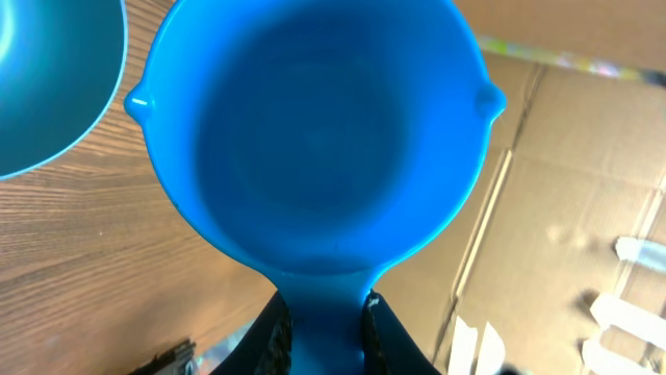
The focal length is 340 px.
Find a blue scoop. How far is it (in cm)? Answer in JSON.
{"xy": [315, 105], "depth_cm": 11.6}
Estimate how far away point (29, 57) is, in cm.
21.7
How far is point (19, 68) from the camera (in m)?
0.215
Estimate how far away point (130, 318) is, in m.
0.443
